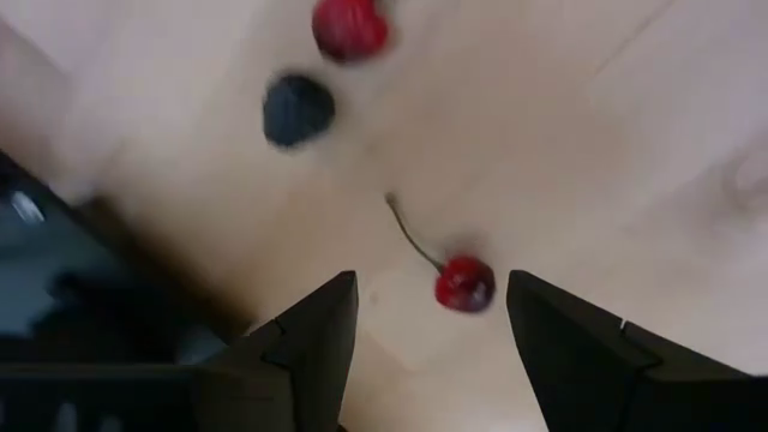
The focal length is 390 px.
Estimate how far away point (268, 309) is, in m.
0.188
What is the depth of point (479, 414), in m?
0.192
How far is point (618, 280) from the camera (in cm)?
15.2
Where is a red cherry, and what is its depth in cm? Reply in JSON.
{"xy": [465, 286], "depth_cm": 15.4}
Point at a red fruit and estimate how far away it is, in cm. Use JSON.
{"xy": [351, 29], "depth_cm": 12.0}
